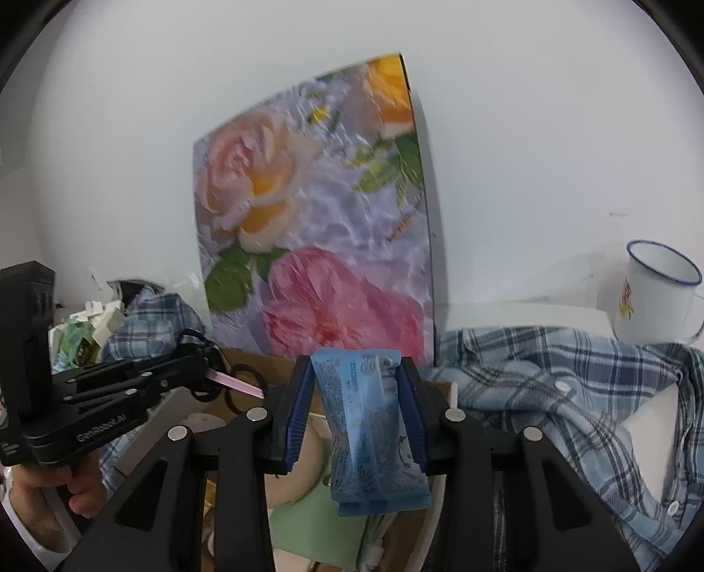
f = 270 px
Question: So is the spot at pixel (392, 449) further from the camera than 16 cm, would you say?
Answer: no

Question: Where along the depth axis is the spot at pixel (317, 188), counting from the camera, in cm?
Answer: 23.7 cm

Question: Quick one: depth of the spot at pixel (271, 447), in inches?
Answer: 2.6 in

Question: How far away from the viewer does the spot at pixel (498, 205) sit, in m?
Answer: 0.261 m

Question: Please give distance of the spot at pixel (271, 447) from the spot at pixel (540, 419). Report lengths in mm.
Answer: 149 mm

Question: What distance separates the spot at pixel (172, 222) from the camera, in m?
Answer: 0.416 m

